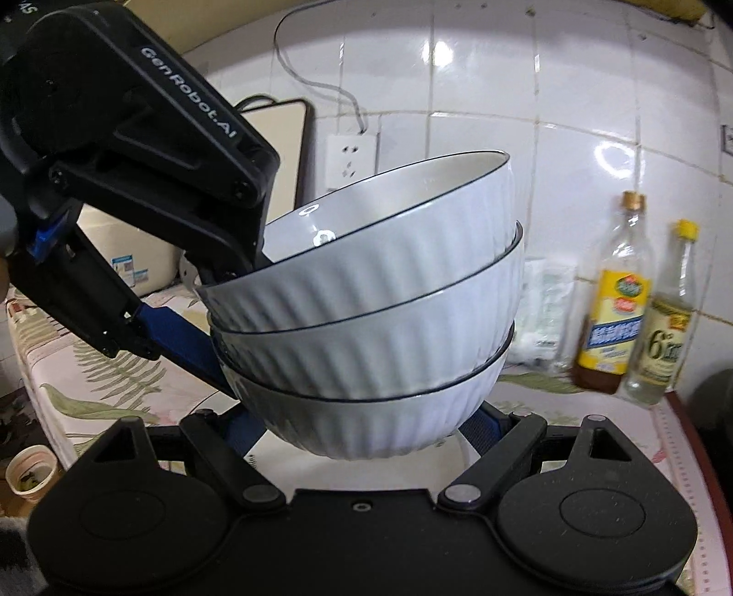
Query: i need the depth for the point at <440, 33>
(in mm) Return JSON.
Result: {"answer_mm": 363}
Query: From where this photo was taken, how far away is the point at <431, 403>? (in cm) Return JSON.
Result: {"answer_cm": 8.6}
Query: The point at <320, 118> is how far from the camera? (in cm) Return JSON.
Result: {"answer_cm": 49.4}
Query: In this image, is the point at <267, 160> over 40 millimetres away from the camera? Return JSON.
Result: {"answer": true}
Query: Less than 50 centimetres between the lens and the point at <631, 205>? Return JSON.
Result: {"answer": true}
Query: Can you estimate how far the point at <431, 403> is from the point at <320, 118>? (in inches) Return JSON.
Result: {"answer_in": 21.5}
